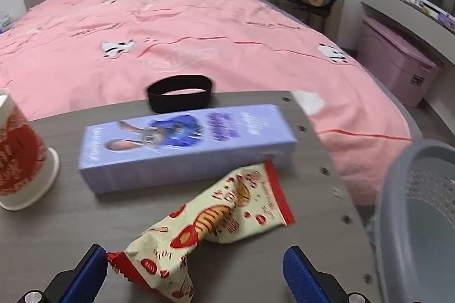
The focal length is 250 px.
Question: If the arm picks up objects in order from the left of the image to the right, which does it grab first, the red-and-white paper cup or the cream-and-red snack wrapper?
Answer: the red-and-white paper cup

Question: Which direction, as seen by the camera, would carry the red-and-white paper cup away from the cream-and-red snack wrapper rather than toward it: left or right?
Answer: left

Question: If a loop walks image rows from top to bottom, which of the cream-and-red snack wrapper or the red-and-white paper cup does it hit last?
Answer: the cream-and-red snack wrapper

